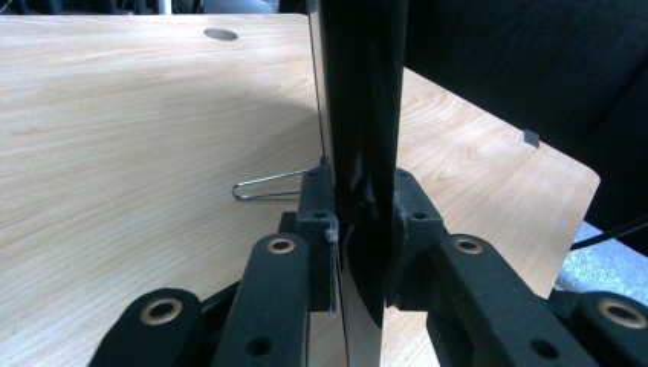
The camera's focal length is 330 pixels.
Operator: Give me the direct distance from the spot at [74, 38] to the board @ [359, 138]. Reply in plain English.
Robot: About 46.1 centimetres.
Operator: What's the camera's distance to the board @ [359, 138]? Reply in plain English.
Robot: Somewhere near 7.3 centimetres.
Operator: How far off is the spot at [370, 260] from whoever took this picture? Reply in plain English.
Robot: It's 8.6 centimetres away.
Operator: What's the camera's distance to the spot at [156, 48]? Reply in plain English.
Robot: I'd say 41.3 centimetres.
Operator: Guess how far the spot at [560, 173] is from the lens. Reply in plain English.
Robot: The depth is 40.7 centimetres.
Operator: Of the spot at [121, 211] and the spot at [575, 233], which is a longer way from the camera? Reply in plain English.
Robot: Looks like the spot at [575, 233].
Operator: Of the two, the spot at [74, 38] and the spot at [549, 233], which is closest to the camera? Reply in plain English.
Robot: The spot at [549, 233] is the nearer one.
